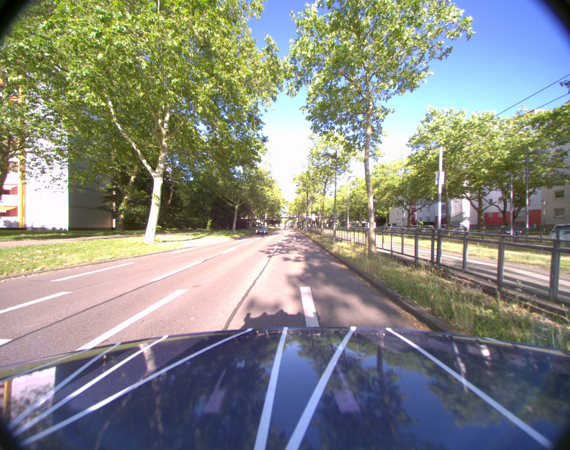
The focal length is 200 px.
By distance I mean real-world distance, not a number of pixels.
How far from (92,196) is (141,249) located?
2725 centimetres

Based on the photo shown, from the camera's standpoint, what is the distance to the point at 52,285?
6126 mm

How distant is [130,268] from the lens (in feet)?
27.3

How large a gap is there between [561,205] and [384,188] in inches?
1032

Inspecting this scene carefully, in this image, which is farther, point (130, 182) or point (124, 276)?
point (130, 182)

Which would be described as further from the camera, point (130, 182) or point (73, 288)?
point (130, 182)

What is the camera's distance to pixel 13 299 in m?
4.91

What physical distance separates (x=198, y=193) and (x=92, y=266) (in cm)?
3921

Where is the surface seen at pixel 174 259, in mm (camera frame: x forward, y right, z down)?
(10461, -5855, 1685)

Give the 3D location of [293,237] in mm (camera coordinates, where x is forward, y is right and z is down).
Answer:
(25481, 891, 1318)

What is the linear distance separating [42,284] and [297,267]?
26.8 ft

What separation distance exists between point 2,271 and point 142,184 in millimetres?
27288

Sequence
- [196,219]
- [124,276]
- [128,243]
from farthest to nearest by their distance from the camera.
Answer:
[196,219], [128,243], [124,276]

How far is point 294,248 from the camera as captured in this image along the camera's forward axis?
13.9 m

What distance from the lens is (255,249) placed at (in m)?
14.2

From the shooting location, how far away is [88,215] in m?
29.0

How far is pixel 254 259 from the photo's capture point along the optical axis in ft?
33.0

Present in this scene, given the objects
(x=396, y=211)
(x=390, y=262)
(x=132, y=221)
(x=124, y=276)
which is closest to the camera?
(x=390, y=262)

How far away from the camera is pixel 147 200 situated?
27.9 meters

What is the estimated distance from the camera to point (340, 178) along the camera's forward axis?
20.8 metres

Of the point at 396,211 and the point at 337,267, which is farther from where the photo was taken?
the point at 396,211

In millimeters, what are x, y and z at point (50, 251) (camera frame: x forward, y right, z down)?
(9511, -11185, 1134)

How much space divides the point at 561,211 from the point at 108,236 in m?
59.8
